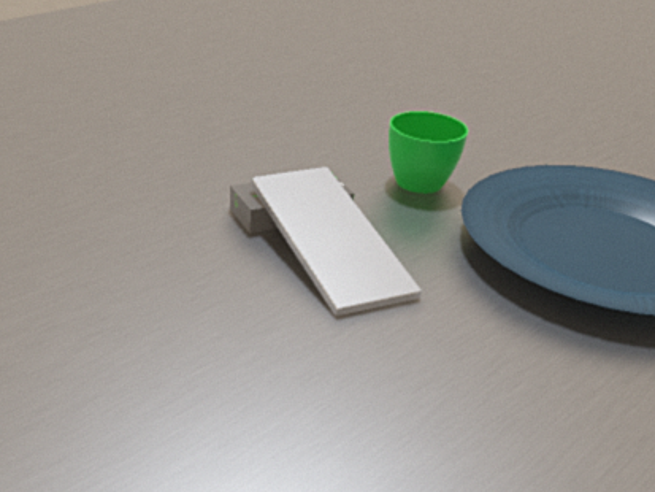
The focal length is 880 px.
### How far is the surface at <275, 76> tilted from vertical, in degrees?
approx. 90°

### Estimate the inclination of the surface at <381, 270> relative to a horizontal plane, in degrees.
approx. 10°

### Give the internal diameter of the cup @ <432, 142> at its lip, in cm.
approx. 5 cm

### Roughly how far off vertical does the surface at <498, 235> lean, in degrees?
approx. 76°

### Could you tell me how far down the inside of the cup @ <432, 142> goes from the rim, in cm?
approx. 3 cm

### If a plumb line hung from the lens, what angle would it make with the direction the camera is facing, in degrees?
approx. 60°

